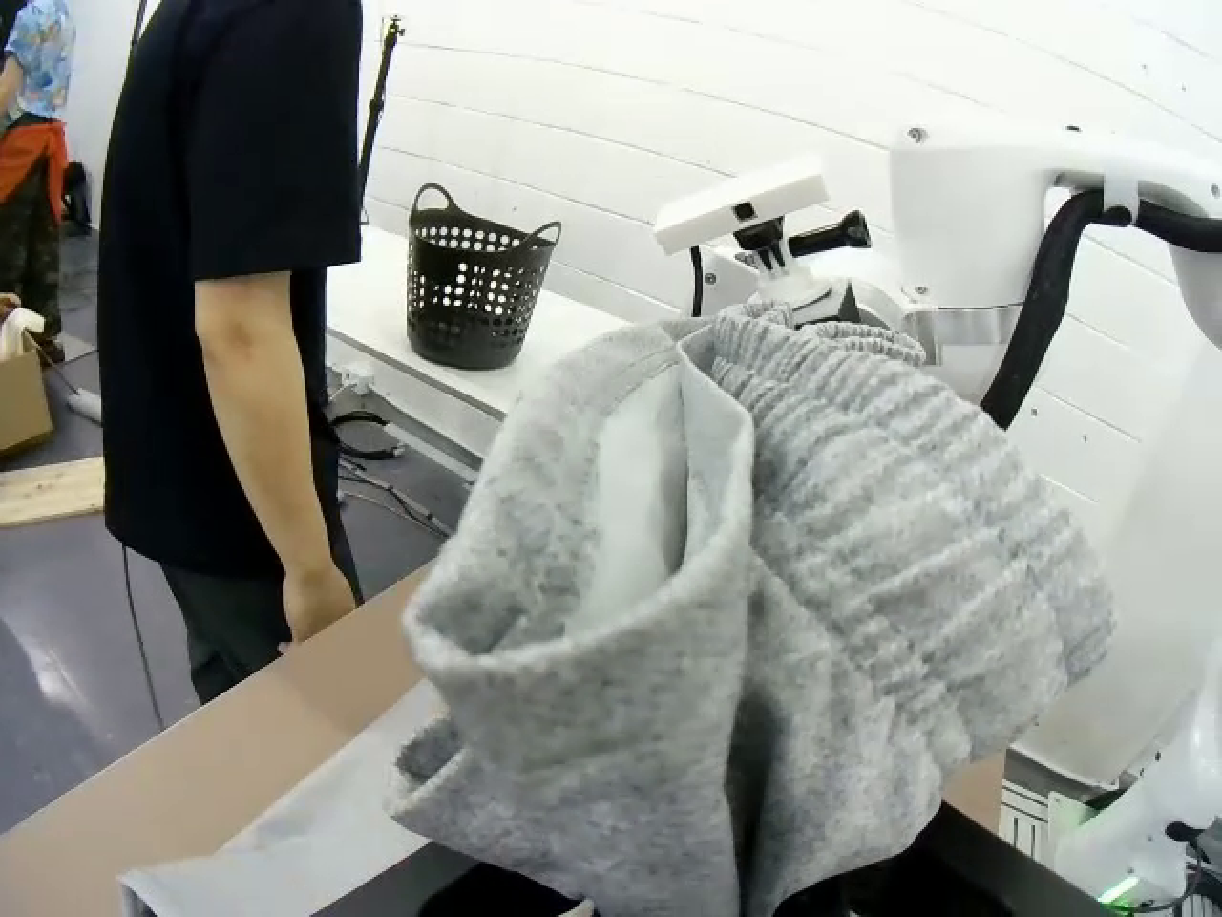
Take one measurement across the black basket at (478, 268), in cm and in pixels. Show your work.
Actual size ≈ 19.7 cm
Edges: (408, 265), (533, 303)
Size in the image = √((533 - 408)² + (303 - 265)²) = 131 px
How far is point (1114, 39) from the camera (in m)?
1.138
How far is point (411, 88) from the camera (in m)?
2.033
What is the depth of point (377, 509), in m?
2.080
